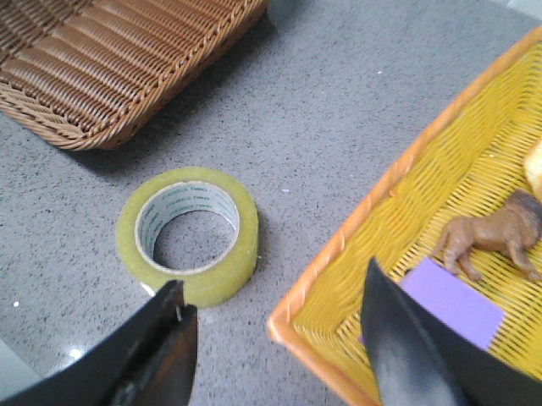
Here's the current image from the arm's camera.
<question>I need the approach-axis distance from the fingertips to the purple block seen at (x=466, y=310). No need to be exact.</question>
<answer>13 cm</answer>
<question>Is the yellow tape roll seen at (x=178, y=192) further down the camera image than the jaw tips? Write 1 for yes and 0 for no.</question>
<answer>0</answer>
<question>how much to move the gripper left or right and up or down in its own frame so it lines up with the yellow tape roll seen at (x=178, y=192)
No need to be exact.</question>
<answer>8 cm to the left / 5 cm down</answer>
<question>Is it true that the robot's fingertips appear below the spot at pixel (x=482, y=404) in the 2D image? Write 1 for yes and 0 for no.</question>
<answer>0</answer>
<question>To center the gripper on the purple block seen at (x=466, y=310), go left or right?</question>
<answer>right</answer>
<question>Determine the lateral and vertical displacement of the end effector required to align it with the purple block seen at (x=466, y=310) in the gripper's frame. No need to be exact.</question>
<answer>12 cm to the right / 9 cm down</answer>
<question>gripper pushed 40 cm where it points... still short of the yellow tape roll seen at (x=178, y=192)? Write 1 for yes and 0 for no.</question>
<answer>0</answer>
